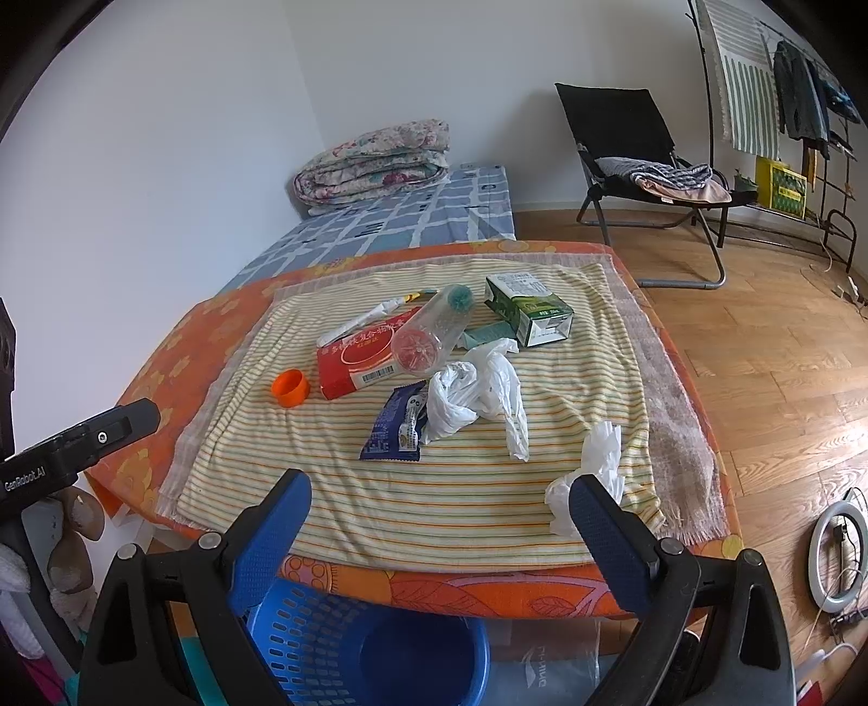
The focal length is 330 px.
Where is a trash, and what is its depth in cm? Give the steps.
Location: (477, 385)
Opposite edges: (430, 386), (521, 400)
Size in the image = √((521 − 430)² + (400 − 386)²) = 92 px
Actual size ≈ 8.4 cm
Depth = focal length × actual size ÷ size in the image = 330 × 8.4 ÷ 92 = 30.1 cm
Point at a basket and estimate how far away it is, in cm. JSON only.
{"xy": [332, 650], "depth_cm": 34.9}
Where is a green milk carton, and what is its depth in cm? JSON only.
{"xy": [537, 315], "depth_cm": 34.4}
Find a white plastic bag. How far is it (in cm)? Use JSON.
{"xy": [601, 447], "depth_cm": 23.7}
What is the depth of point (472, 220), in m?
0.832
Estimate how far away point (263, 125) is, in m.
1.065
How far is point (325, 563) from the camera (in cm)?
24.6
